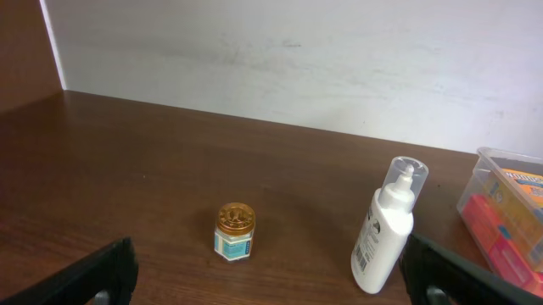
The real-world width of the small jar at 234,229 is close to 4 centimeters.
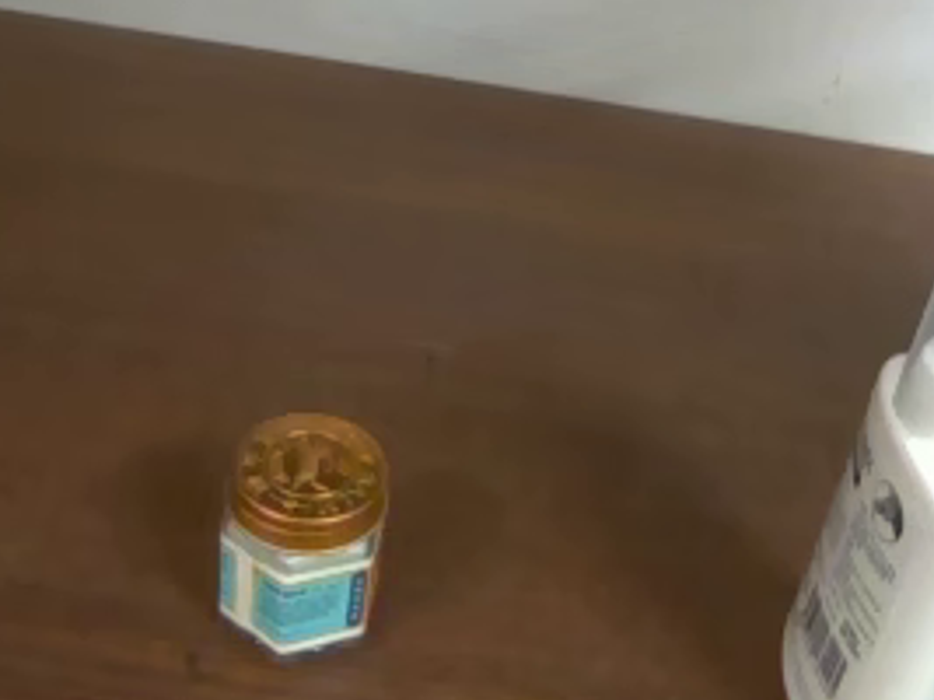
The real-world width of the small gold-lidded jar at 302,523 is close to 4 centimeters.
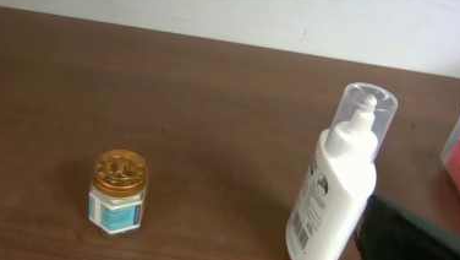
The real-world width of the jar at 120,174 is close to 4 centimeters.
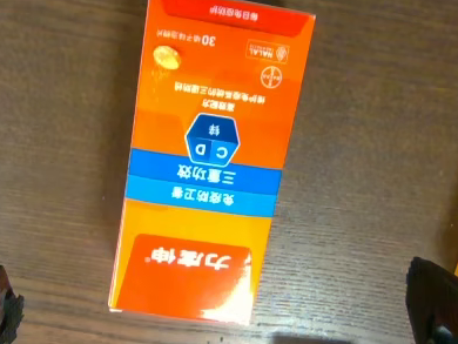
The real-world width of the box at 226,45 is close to 7 centimeters.
